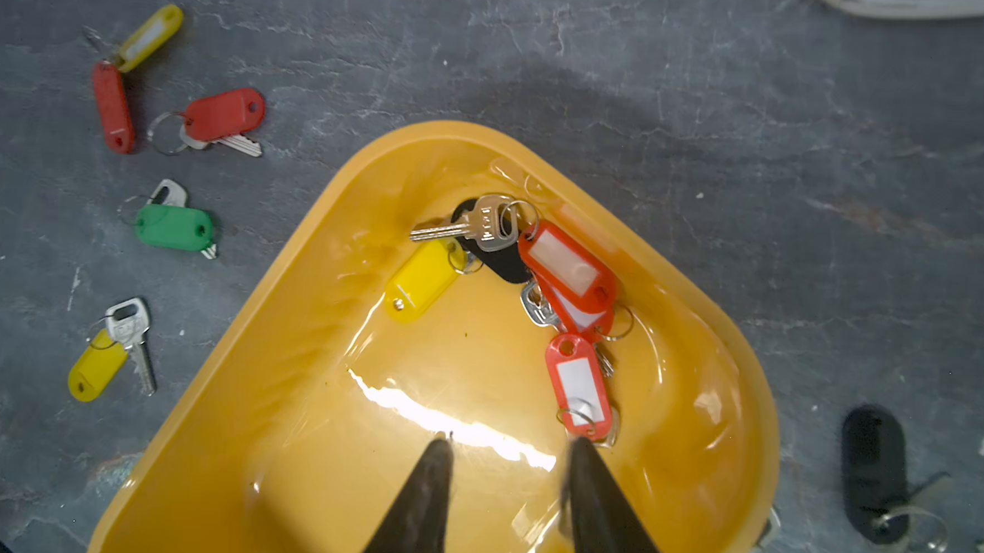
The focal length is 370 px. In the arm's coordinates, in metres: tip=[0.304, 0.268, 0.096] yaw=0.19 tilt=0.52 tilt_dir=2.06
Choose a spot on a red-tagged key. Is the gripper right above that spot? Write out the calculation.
Red-tagged key: pixel (570, 351)
Where the gripper would land: (541, 356)
Error right in the picture ≈ 0.014 m
Error up in the picture ≈ 0.004 m
Picture right, in the arm's axes = (cos(yaw), sin(yaw)) = (cos(0.19), sin(0.19)) = (0.982, 0.189)
Picture up, in the arm's axes = (-sin(yaw), cos(yaw)) = (-0.189, 0.982)
Move = error right · picture right + error up · picture up = 0.014 · (0.982, 0.189) + 0.004 · (-0.189, 0.982) = (0.013, 0.007) m
New position = tip + move = (0.304, 0.268) + (0.013, 0.007) = (0.317, 0.275) m
Length of the move = √(0.013² + 0.007²) = 0.015 m
Lined up (within 0.02 m)? 0.015 < 0.02, so yes
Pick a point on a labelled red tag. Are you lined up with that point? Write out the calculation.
Labelled red tag: pixel (222, 115)
Where the gripper would land: (541, 356)
Error right in the picture ≈ -0.178 m
Error up in the picture ≈ 0.115 m
Picture right, in the arm's axes = (cos(yaw), sin(yaw)) = (cos(0.19), sin(0.19)) = (0.982, 0.189)
Picture up, in the arm's axes = (-sin(yaw), cos(yaw)) = (-0.189, 0.982)
Move = error right · picture right + error up · picture up = -0.178 · (0.982, 0.189) + 0.115 · (-0.189, 0.982) = (-0.197, 0.079) m
New position = tip + move = (0.304, 0.268) + (-0.197, 0.079) = (0.107, 0.347) m
Length of the move = √((-0.197)² + 0.079²) = 0.212 m
Lined up (within 0.02 m)? 0.212 ≥ 0.02, so no
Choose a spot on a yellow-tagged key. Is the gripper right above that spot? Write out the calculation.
Yellow-tagged key: pixel (159, 27)
Where the gripper would land: (541, 356)
Error right in the picture ≈ -0.218 m
Error up in the picture ≈ 0.163 m
Picture right, in the arm's axes = (cos(yaw), sin(yaw)) = (cos(0.19), sin(0.19)) = (0.982, 0.189)
Picture up, in the arm's axes = (-sin(yaw), cos(yaw)) = (-0.189, 0.982)
Move = error right · picture right + error up · picture up = -0.218 · (0.982, 0.189) + 0.163 · (-0.189, 0.982) = (-0.245, 0.119) m
New position = tip + move = (0.304, 0.268) + (-0.245, 0.119) = (0.059, 0.387) m
Length of the move = √((-0.245)² + 0.119²) = 0.272 m
Lined up (within 0.02 m)? 0.272 ≥ 0.02, so no
